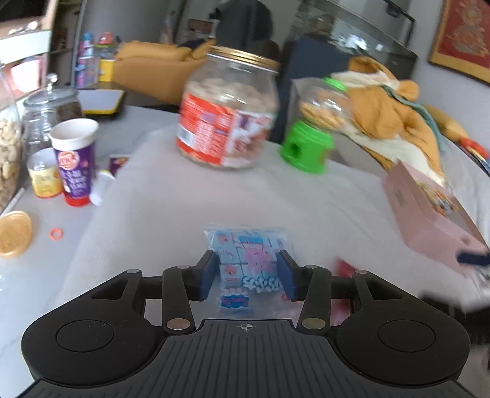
Suppose the purple cup stays put and the green snack dispenser is blown away from it. Would the green snack dispenser drift to the right in the photo?
A. yes
B. no
Answer: A
From the camera's view, to catch the purple cup before it topples sideways into the green snack dispenser, put the support on its left or right side?
A. left
B. right
Answer: B
Where would you grab the grey cloth at [171, 196], its left or right side, to pull it out toward the nearest side edge of the image?
A. left
B. right
Answer: A
